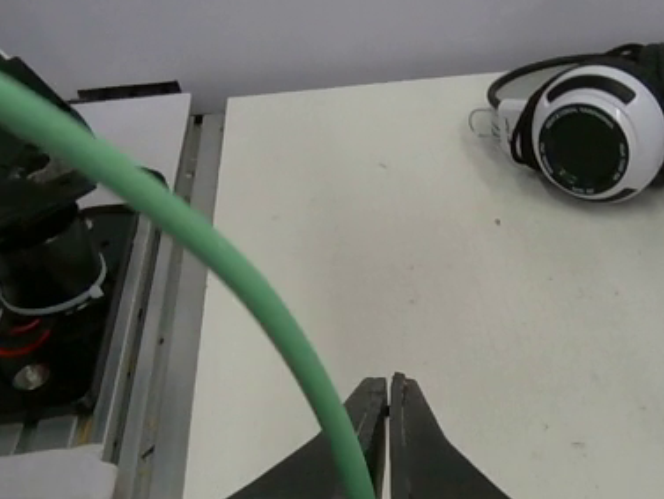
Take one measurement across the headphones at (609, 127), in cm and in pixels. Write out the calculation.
Real span ≈ 9.9 cm
Endpoints: (596, 55), (622, 197)
Span in pixels = sqrt((622 - 596)^2 + (197 - 55)^2) = 144 px
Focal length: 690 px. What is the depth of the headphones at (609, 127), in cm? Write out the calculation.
Distance from the camera = focal length * real span / span in pixels = 690 * 9.9 / 144 = 47.4 cm
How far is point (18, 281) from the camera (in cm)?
41.0
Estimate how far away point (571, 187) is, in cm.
49.5
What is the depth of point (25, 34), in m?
0.626
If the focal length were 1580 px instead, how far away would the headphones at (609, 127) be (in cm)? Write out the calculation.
Distance from the camera = focal length * real span / span in pixels = 1580 * 9.9 / 144 = 108.6 cm
